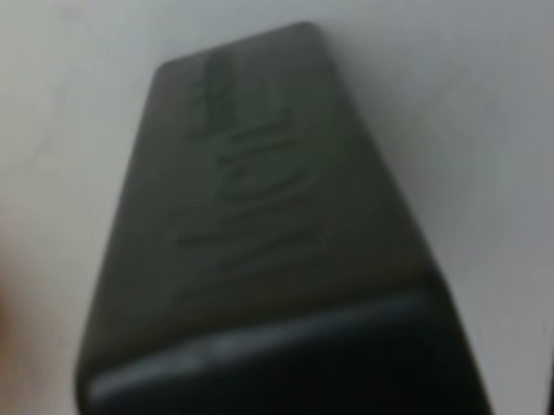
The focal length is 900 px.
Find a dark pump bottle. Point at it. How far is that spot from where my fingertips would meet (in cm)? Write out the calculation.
Where the fingertips would meet: pixel (261, 369), depth ≈ 12.0 cm
Dark pump bottle: pixel (264, 222), depth ≈ 9.2 cm
Ahead = object depth - fingertip depth = 9.2 - 12.0 = -2.8 cm
Right of the fingertips ≈ -0.1 cm
Down from the fingertips ≈ -2.2 cm
Distance = √(ahead² + right² + down²) = √((-2.8)² + (-0.1)² + (-2.2)²) = 3.6 cm
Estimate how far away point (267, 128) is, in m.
0.12
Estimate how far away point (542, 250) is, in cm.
18.3
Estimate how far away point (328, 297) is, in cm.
7.7
